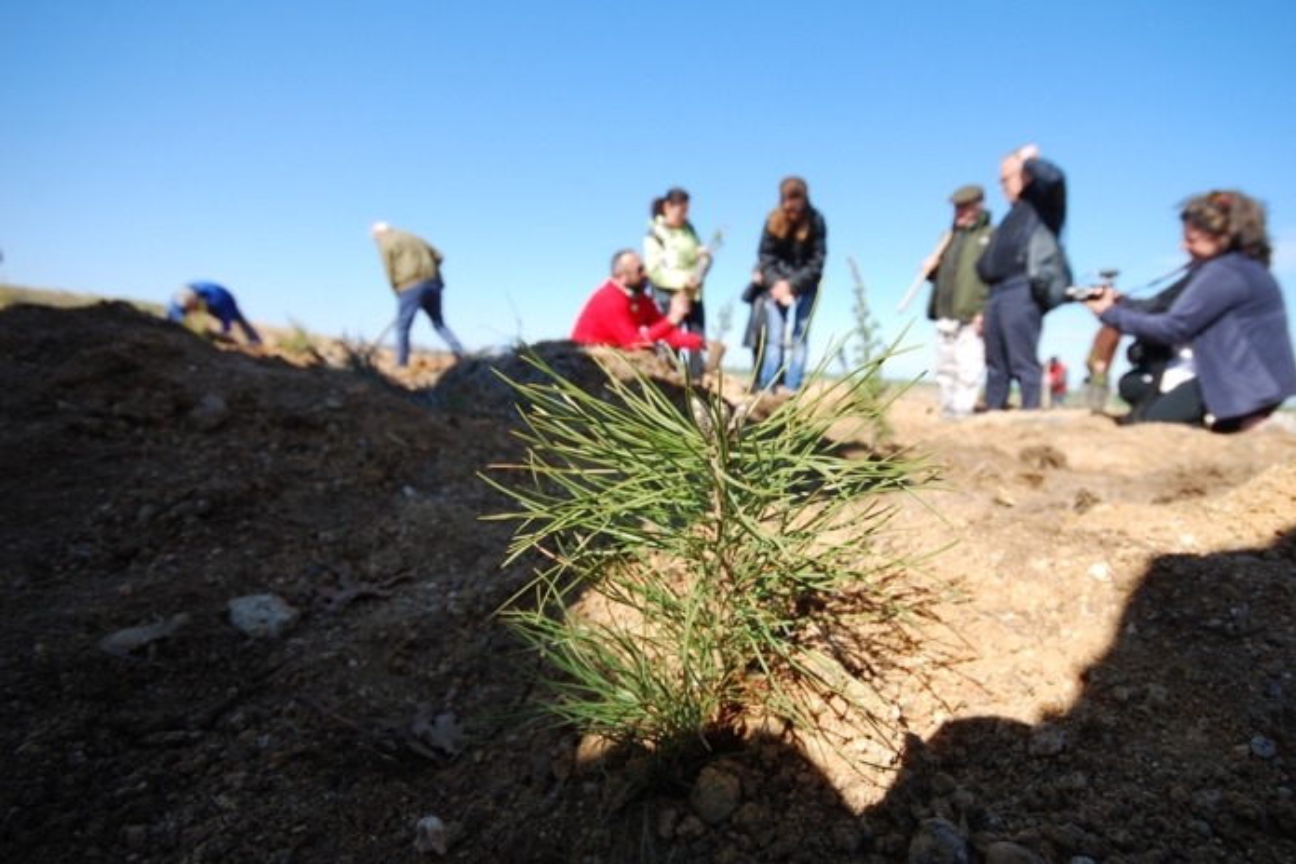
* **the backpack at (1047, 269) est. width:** 0.9 feet.
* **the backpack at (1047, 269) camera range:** 15.9 feet.
